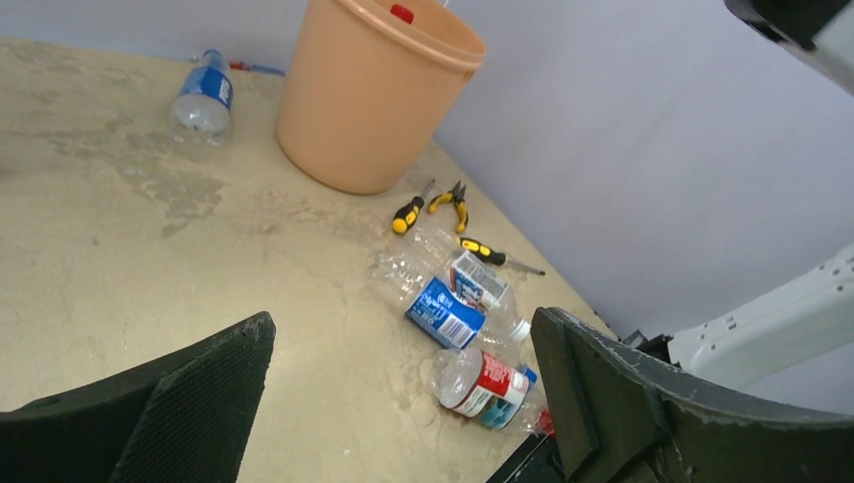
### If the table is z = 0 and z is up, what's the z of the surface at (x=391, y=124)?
12.7 cm

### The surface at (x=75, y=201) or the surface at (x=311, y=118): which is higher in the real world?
the surface at (x=311, y=118)

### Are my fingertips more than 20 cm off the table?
yes

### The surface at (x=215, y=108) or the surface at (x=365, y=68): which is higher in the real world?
the surface at (x=365, y=68)

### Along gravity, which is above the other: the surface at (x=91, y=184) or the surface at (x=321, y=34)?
the surface at (x=321, y=34)

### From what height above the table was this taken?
36.1 cm

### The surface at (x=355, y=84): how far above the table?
15.5 cm

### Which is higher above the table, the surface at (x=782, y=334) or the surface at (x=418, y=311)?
the surface at (x=782, y=334)

